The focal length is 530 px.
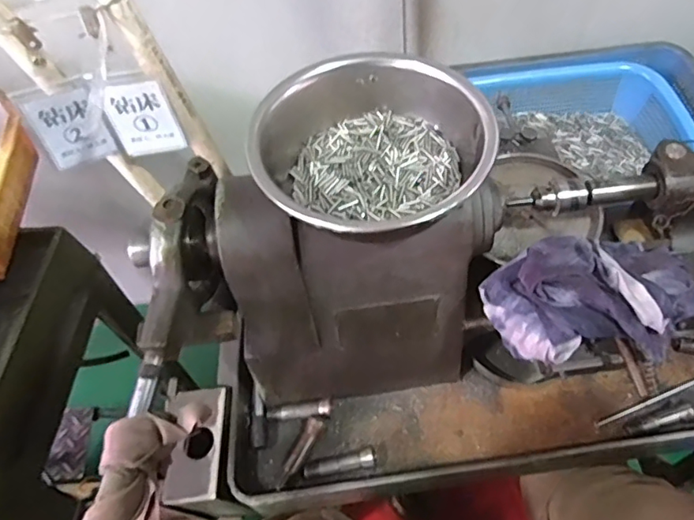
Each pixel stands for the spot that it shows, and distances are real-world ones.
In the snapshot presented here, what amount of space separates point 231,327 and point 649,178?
1.322ft

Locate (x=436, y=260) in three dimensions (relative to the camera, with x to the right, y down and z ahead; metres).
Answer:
(0.079, 0.000, 0.459)

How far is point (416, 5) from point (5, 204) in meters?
0.634

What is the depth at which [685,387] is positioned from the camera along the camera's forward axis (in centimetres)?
58.9

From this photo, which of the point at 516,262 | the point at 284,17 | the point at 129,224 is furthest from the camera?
the point at 129,224

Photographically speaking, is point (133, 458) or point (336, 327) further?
point (336, 327)

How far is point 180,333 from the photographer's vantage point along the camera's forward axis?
0.454 metres

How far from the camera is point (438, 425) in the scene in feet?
1.994

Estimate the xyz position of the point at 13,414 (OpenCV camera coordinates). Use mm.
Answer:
(-407, 189, 717)

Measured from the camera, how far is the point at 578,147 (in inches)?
28.58

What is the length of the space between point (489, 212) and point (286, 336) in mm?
221

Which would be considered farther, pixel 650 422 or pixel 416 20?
pixel 416 20

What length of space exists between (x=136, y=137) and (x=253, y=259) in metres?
0.234

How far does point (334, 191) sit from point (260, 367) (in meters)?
0.231

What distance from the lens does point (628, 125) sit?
76.0 centimetres

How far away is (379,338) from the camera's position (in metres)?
0.537

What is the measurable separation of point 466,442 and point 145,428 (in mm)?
344

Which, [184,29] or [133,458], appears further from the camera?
[184,29]

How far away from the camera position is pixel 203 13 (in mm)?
774

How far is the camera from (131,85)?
1.720 ft

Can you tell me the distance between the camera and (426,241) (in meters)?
0.443

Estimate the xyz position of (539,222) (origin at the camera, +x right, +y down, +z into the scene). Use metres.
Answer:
(0.200, -0.038, 0.530)

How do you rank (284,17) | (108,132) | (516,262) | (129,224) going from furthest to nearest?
(129,224) > (284,17) > (108,132) > (516,262)
